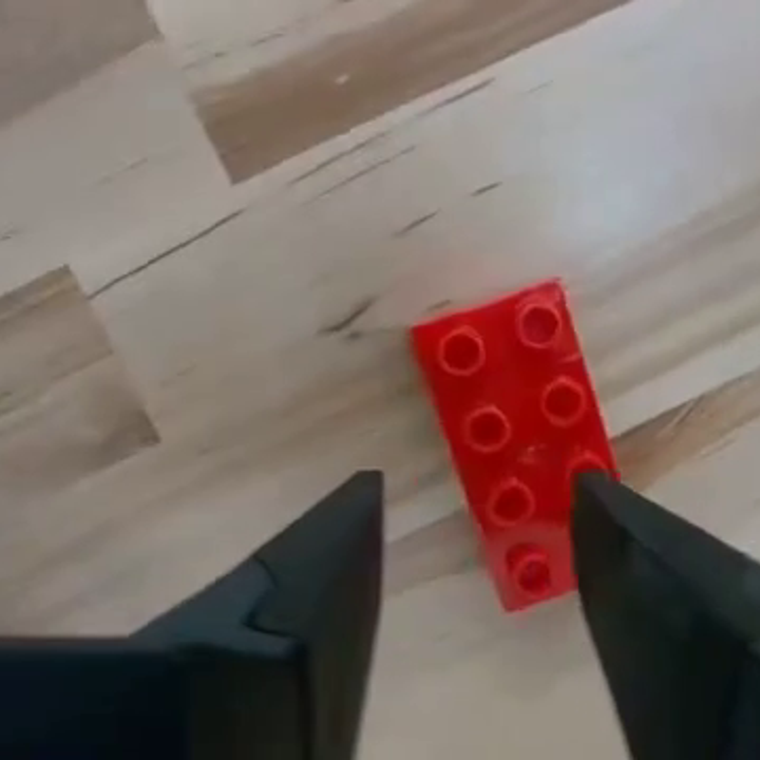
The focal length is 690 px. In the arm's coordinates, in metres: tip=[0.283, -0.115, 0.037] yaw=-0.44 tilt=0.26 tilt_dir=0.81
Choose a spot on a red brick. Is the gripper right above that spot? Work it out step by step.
Red brick: at (514, 440)
Where the gripper would land: (455, 457)
Error right in the image ≈ 0.013 m
Error up in the image ≈ 0.004 m
Image right, in the arm's axes = (cos(yaw), sin(yaw)) = (cos(-0.44), sin(-0.44)) = (0.905, -0.426)
Image up, in the arm's axes = (-sin(yaw), cos(yaw)) = (0.426, 0.905)
Move = error right · image right + error up · image up = 0.013 · (0.905, -0.426) + 0.004 · (0.426, 0.905) = (0.013, -0.002) m
New position = tip + move = (0.283, -0.115) + (0.013, -0.002) = (0.296, -0.117) m
Length of the move = √(0.013² + (-0.002)²) = 0.013 m
Lined up (within 0.02 m)? 0.013 < 0.02, so yes
